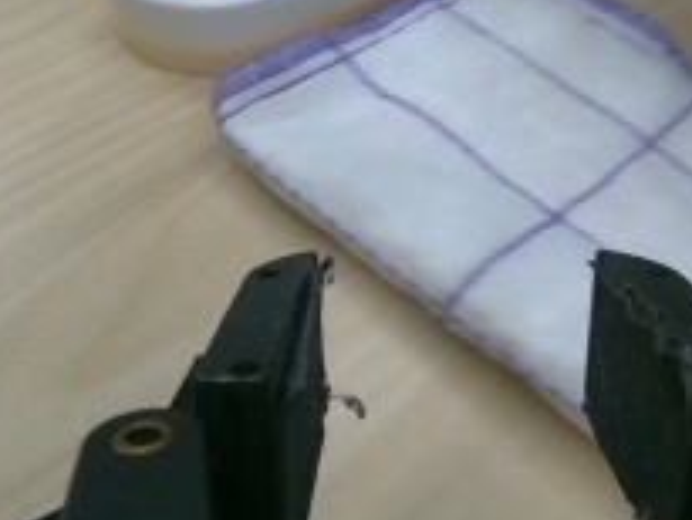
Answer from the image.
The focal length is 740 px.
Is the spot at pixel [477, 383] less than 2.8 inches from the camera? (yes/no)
No
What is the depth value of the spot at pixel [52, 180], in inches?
7.8 inches, roughly.
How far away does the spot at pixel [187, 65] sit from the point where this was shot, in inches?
Depth: 8.7 inches.
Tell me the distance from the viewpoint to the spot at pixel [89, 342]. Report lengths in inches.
Roughly 6.7 inches from the viewpoint.
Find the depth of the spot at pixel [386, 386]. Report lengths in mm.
Somewhere near 164 millimetres.
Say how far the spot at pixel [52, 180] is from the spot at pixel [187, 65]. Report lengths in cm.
They're about 5.3 centimetres apart.
